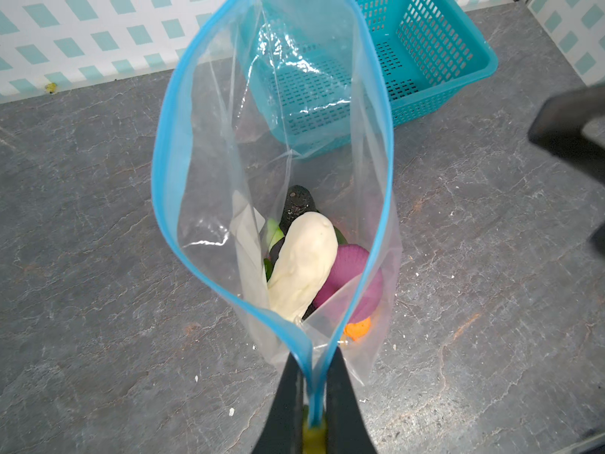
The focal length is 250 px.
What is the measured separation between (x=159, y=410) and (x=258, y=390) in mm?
123

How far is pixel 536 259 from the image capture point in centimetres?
37.4

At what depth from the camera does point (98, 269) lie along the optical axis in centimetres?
38.4

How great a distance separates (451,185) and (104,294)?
552 millimetres

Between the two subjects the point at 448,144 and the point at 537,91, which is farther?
the point at 537,91

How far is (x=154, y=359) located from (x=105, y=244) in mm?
177

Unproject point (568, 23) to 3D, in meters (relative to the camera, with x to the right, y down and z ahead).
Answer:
(0.572, -0.410, 0.509)

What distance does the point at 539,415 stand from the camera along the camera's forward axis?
1.044 ft

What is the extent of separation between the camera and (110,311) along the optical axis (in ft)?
1.204

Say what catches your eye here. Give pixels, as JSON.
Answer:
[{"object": "zip-top bag", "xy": [203, 197]}]

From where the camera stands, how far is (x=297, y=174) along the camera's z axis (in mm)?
422

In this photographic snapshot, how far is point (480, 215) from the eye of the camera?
39.6 centimetres

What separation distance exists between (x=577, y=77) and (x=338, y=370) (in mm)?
743

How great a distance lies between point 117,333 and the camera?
0.358m

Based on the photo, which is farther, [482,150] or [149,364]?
[482,150]

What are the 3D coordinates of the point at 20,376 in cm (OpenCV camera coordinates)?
(-36.0, 17.8, 34.7)

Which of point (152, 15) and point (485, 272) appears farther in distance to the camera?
point (152, 15)

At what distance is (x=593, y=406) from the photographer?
0.319 metres
